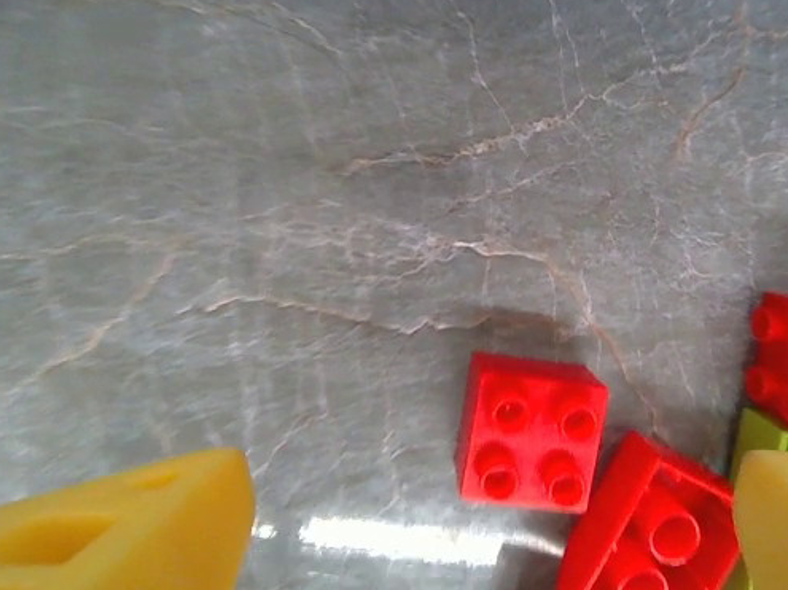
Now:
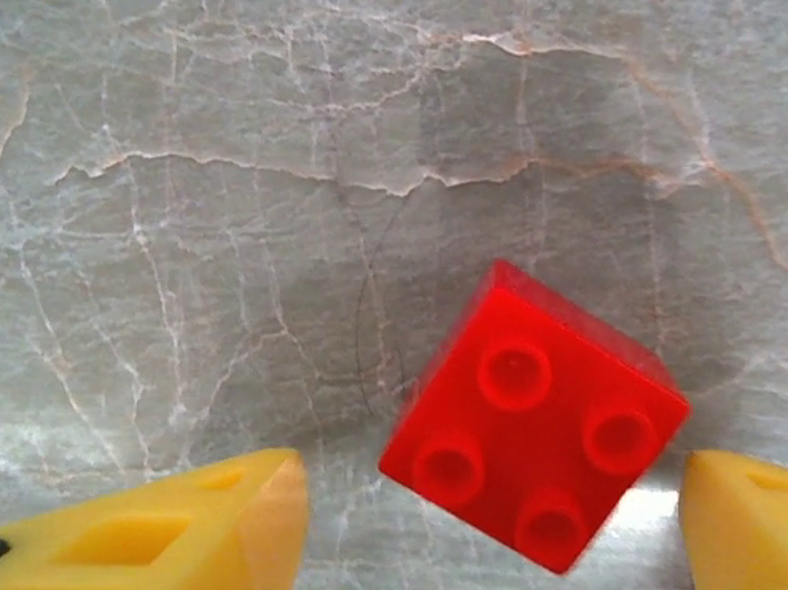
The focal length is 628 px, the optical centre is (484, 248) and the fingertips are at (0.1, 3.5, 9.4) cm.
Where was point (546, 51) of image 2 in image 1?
[502, 254]
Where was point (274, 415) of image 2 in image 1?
[312, 470]
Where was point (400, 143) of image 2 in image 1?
[411, 302]
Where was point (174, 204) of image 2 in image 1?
[261, 331]
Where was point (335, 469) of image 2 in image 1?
[348, 507]
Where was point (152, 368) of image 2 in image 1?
[231, 437]
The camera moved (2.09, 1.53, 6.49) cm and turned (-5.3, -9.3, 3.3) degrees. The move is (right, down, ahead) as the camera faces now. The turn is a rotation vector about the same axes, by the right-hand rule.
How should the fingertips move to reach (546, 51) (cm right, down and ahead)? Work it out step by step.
In image 1: (502, 254)
Lens distortion: small
Without the rotation = (502, 254) rotated by (5.3, 9.3, -3.3) degrees = (604, 191)
Shift in y = 191 - 51 = 140 px
Pixels from centre = 191 - 248 = -57 px
Depth = (focal length × move down - pixels from centre × move ahead) / shift = (628 × 1.53 - (-57) × 6.49) / 140 = (960.84 - (-369.93)) / 140 = 1330.77 / 140 = 9.5 cm
Right of the camera = (x - centre x) × depth / focal length = (546 - 484) × 9.5 / 628 = 0.9 cm
Down from the camera = (y - centre y) × depth / focal length = (51 - 248) × 9.5 / 628 = -3.0 cm
Offset = (right, down, depth) - fingertips = (0.9, -3.0, 9.5) - (0.1, 3.5, 9.4) = (0.8, -6.5, 0.1) cm
If I closed now, would that point be between the fingertips? no
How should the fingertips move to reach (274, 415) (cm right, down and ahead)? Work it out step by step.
In image 1: (312, 470)
Lens distortion: small
Without the rotation = (312, 470) rotated by (5.3, 9.3, -3.3) degrees = (432, 407)
Shift in x = 432 - 274 = 158 px
Pixels from centre = 432 - 484 = -52 px
Depth = (focal length × move right - pixels from centre × move ahead) / shift = (628 × 2.09 - (-52) × 6.49) / 158 = (1312.52 - (-337.48)) / 158 = 1650 / 158 = 10.4 cm
Right of the camera = (x - centre x) × depth / focal length = (274 - 484) × 10.4 / 628 = -3.5 cm
Down from the camera = (y - centre y) × depth / focal length = (415 - 248) × 10.4 / 628 = 2.8 cm
Offset = (right, down, depth) - fingertips = (-3.5, 2.8, 10.4) - (0.1, 3.5, 9.4) = (-3.6, -0.7, 1.0) cm
If I closed now, would that point be between the fingertips? maybe
